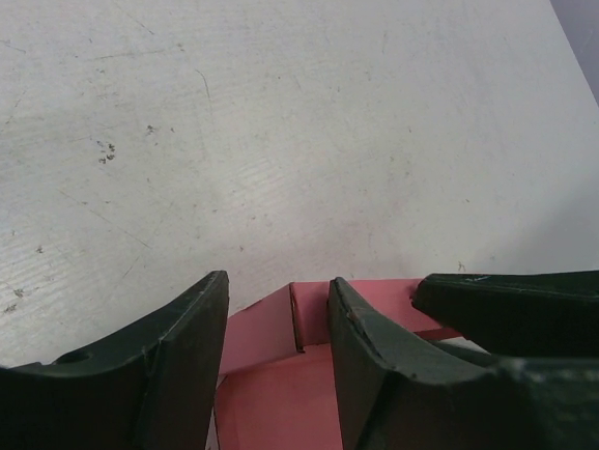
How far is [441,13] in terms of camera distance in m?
0.402

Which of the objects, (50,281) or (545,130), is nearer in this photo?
(50,281)

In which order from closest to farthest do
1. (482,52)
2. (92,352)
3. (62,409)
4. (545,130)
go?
(62,409), (92,352), (482,52), (545,130)

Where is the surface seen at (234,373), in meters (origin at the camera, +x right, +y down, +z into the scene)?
(-0.032, 0.073, 0.197)

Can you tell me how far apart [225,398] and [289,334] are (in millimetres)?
79

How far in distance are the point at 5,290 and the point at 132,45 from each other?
5.49 inches

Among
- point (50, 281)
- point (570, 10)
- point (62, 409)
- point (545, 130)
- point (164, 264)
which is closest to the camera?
point (62, 409)

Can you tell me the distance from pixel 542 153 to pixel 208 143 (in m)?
0.382

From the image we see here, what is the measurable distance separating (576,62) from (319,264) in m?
0.541

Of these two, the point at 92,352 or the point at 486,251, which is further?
the point at 486,251

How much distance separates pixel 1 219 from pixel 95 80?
3.25 inches

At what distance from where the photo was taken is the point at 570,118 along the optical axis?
0.508 metres

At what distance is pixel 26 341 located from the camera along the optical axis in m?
0.161

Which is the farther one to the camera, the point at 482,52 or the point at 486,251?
the point at 482,52

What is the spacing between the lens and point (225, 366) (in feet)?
0.618

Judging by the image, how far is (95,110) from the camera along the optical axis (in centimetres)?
19.9

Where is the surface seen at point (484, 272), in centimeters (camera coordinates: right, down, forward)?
(15.2, 3.9, 33.7)

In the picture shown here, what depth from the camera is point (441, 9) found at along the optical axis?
40.4 centimetres

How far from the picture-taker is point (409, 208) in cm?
30.7

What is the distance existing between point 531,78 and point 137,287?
19.25 inches

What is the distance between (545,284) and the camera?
14.8 cm

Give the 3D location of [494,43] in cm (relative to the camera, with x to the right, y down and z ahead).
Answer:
(21.1, -19.6, 44.7)

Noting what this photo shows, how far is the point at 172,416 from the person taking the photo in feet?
0.270
